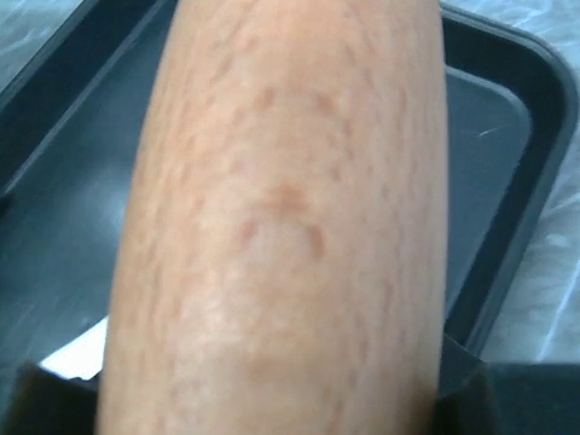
Comparing the surface at <57, 335> with the surface at <98, 10>, the nearer to the camera is the surface at <57, 335>.
The surface at <473, 293> lies at roughly 0.200 meters from the camera.
When the surface at <488, 87> and the surface at <247, 173> are compared by camera distance, the farther is the surface at <488, 87>.
Comparing how far the surface at <24, 201> and the surface at <543, 132> are from the camera, the farther is the surface at <24, 201>.
distance from the surface at <247, 173> to the surface at <473, 293> is roughly 0.173 meters
